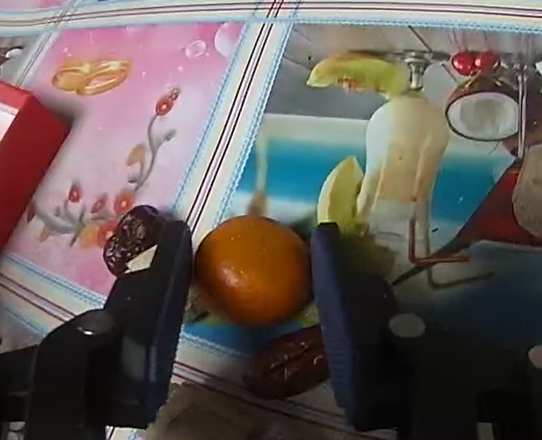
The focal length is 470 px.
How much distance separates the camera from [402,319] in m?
0.086

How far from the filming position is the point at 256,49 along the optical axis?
179mm

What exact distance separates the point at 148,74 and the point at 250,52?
48 mm

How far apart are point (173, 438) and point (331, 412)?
0.137 feet

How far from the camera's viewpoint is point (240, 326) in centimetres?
13.8

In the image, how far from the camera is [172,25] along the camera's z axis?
20.2cm

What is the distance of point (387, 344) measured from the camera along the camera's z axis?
0.082 metres

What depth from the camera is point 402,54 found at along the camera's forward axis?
15.7 centimetres

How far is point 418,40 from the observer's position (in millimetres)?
157

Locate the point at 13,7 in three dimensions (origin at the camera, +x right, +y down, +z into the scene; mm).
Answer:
(-187, -145, 271)

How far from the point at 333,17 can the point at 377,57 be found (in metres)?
0.030

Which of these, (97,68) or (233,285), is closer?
(233,285)

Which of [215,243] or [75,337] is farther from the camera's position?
[215,243]

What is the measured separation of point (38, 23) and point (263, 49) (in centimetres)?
17.1

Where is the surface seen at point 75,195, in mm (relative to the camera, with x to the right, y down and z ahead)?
(-80, -8, 179)

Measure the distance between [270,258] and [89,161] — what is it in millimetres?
106

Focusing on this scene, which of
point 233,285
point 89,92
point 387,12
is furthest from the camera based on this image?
point 89,92

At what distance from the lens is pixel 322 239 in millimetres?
117

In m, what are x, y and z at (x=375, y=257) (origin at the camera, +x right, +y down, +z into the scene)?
(0.030, 0.011, 0.134)

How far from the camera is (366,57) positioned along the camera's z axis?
0.529ft

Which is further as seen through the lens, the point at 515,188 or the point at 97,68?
the point at 97,68

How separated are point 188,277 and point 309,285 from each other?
0.032 meters

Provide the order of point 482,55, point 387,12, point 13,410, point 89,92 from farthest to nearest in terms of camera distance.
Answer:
point 89,92
point 387,12
point 482,55
point 13,410
